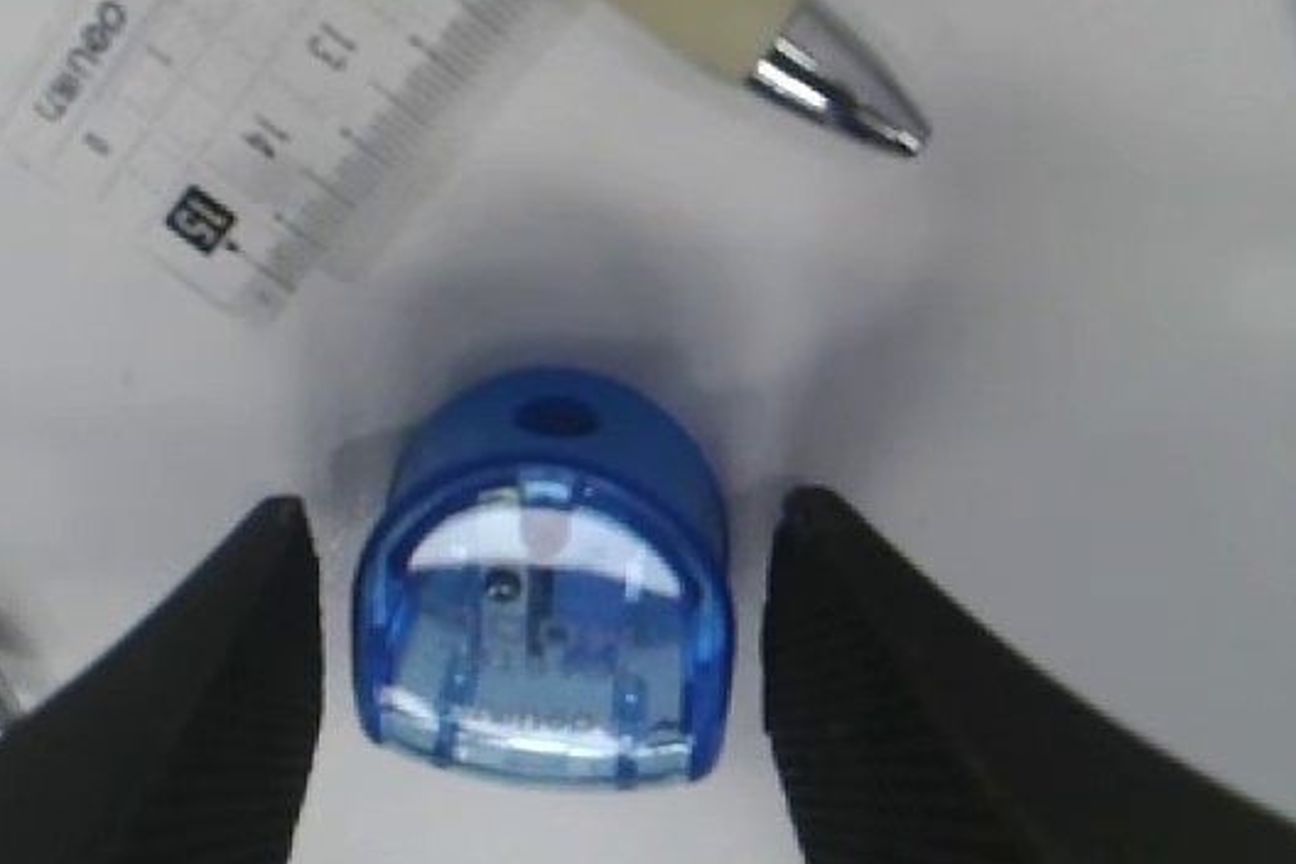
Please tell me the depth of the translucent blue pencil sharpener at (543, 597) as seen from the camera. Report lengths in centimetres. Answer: about 11.2 cm
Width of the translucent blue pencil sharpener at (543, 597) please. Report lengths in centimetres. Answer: about 3.4 cm
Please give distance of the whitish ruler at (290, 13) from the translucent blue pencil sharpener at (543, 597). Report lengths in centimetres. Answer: about 5.7 cm
